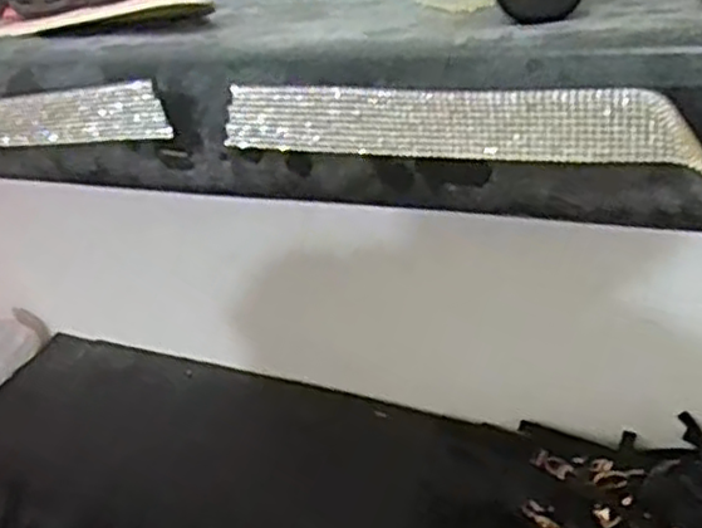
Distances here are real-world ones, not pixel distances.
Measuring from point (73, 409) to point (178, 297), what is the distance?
177 millimetres

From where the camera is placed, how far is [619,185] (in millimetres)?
229

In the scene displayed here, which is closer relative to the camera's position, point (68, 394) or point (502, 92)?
point (502, 92)

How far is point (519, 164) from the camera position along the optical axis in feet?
0.780

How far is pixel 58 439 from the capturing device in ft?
2.435

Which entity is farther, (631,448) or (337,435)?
(337,435)

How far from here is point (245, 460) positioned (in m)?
0.774

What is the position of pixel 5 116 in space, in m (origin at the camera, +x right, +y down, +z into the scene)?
(-0.132, -0.056, 0.324)

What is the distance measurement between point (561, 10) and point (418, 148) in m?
0.059

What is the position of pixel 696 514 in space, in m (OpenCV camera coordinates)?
(0.213, 0.154, 0.513)

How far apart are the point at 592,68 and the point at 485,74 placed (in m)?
0.029

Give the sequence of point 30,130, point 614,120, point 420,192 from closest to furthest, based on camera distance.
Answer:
point 614,120 → point 420,192 → point 30,130

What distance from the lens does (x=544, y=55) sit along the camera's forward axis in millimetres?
227

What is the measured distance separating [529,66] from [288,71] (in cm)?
7.7

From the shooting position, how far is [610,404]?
626 millimetres

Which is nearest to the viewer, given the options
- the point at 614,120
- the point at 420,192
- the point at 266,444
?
the point at 614,120

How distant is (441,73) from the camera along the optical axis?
237mm

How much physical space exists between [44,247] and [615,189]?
80.6 centimetres

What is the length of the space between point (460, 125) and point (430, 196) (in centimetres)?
2.7

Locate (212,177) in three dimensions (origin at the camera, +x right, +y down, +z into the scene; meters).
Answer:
(-0.048, -0.030, 0.297)

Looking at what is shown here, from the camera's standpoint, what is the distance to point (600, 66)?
0.220 m

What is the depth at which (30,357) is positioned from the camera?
0.871 m

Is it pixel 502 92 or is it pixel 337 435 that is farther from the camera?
pixel 337 435
